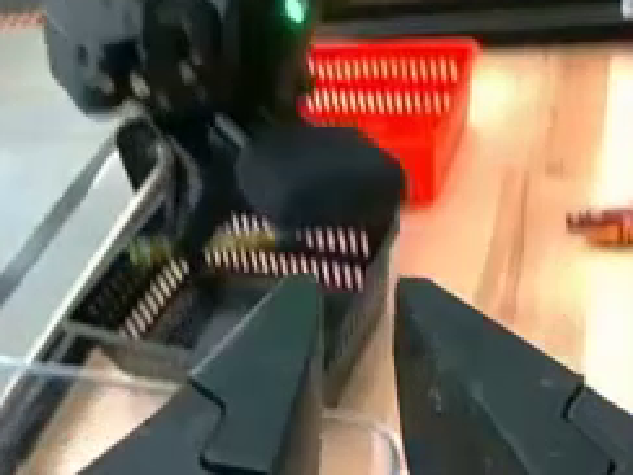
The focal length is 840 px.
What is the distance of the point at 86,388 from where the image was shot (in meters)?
0.480

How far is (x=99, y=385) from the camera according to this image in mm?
480

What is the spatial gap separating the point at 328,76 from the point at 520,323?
24.9cm

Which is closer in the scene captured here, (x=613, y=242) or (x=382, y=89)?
(x=613, y=242)

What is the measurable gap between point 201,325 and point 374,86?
0.217 m

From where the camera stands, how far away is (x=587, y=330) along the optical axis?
43.0 cm

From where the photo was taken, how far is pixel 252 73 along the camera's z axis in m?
0.324

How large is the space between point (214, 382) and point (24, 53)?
309.8cm

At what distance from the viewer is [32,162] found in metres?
2.345

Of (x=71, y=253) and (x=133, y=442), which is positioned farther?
(x=71, y=253)

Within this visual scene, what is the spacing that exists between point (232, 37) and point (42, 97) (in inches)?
98.18

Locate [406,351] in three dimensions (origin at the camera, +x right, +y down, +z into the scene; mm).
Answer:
(10, 13, 99)

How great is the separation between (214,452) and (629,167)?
49.0 centimetres

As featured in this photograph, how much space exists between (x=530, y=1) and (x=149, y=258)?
36.8cm

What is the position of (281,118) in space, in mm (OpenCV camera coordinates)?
(-15, -49, 339)

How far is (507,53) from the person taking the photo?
2.076ft

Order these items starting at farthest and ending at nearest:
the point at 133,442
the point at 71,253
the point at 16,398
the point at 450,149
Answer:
1. the point at 71,253
2. the point at 450,149
3. the point at 16,398
4. the point at 133,442

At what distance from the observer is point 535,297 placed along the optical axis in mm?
453

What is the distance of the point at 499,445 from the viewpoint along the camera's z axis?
0.232 ft

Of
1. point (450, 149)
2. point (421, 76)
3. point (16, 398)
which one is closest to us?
point (16, 398)

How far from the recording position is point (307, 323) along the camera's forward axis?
9.0 cm

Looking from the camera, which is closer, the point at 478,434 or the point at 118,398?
the point at 478,434

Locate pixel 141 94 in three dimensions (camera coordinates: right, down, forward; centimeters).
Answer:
(-6.5, -5.3, 30.5)
